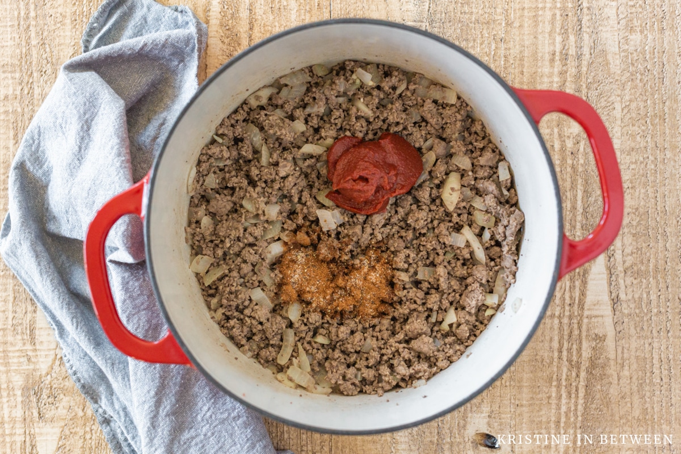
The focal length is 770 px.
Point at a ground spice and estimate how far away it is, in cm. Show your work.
Location: (337, 282)
Endpoints: (280, 272), (392, 293)
Apparent size = √((392 − 280)² + (293 − 272)²) = 114 px
True size ≈ 8.0 cm
Distance = focal length × true size ÷ apparent size = 770 × 8.0 ÷ 114 = 54.0 cm
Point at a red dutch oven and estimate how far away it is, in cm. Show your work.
Location: (505, 133)
Endpoints: (92, 289), (616, 162)
Apparent size = √((616 − 92)² + (289 − 162)²) = 539 px
True size ≈ 34.9 cm
Distance = focal length × true size ÷ apparent size = 770 × 34.9 ÷ 539 = 49.9 cm
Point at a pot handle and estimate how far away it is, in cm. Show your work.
Location: (604, 171)
Endpoints: (564, 92), (604, 250)
Apparent size = √((604 − 564)² + (250 − 92)²) = 163 px
True size ≈ 9.9 cm
Distance = focal length × true size ÷ apparent size = 770 × 9.9 ÷ 163 = 46.8 cm
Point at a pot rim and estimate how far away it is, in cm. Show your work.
Location: (242, 55)
Endpoints: (150, 171), (555, 277)
Apparent size = √((555 − 150)² + (277 − 171)²) = 419 px
True size ≈ 25.4 cm
Distance = focal length × true size ÷ apparent size = 770 × 25.4 ÷ 419 = 46.7 cm
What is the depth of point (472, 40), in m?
0.556
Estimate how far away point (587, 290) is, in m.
0.561
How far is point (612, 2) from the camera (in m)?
0.560
